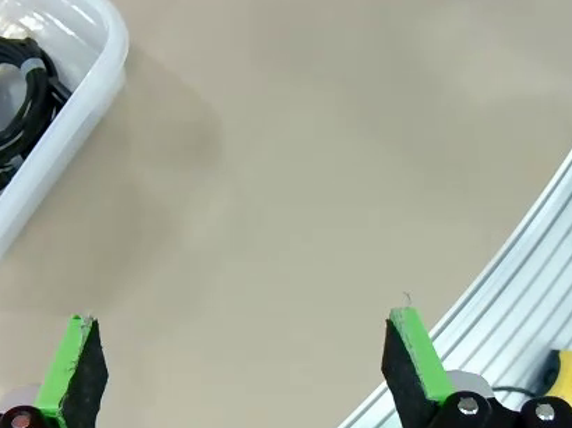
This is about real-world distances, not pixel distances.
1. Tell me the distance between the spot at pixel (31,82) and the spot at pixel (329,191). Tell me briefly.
0.274 m
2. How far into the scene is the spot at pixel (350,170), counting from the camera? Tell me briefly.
Maybe 0.453 m.
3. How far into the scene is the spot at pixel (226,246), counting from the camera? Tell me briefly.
Estimated at 0.442 m.
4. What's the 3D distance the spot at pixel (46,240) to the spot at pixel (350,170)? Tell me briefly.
It's about 0.285 m.
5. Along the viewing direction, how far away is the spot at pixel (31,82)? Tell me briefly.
Approximately 0.363 m.
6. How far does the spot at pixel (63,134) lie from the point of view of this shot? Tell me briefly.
About 0.328 m from the camera.
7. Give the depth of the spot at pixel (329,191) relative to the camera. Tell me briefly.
The depth is 0.451 m.
